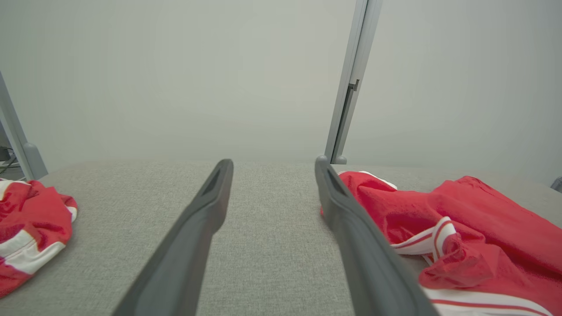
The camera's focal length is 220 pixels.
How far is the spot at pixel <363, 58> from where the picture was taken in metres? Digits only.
0.625

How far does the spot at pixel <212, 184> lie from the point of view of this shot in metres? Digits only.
0.087

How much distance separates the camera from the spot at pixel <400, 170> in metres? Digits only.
0.457

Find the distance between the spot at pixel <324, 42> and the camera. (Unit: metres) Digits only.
0.597

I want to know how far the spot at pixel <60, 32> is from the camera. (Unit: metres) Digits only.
0.539

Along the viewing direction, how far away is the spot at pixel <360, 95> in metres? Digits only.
0.675

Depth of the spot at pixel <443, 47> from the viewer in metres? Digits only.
0.617

